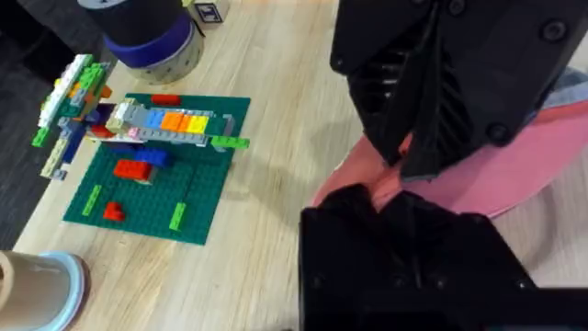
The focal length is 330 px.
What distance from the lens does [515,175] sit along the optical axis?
203mm

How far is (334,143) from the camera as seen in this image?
313 millimetres

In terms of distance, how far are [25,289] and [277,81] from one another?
0.284 m

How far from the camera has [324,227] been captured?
14.9 cm

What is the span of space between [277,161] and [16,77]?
2320mm

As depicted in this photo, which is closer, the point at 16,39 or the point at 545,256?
the point at 545,256

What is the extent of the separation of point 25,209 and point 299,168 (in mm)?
1651

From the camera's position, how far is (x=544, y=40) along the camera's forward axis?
0.333ft

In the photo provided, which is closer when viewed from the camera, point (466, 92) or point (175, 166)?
point (466, 92)

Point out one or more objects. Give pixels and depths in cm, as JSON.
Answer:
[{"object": "pale blue cup", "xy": [41, 290], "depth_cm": 26.3}, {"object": "green brick baseplate", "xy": [197, 216], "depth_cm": 30.6}, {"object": "blue-grey round container", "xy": [150, 45], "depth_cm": 36.0}]

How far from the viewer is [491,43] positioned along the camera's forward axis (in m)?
0.111

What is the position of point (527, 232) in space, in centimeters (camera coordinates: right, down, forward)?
(17.4, 4.7, 24.6)

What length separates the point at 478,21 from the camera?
111 millimetres

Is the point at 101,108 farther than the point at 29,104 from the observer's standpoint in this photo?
No

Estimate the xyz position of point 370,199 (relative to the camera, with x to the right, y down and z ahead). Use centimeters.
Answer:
(4.3, 1.7, 18.1)

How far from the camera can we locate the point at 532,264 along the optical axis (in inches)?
9.31

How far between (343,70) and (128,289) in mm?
260

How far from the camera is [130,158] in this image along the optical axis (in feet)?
1.153
